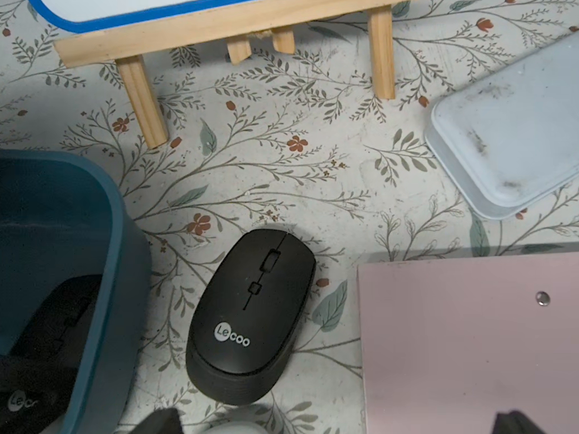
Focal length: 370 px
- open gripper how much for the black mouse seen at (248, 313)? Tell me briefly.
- 5.7 cm
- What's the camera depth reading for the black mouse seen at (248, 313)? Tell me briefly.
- Maybe 21.0 cm.
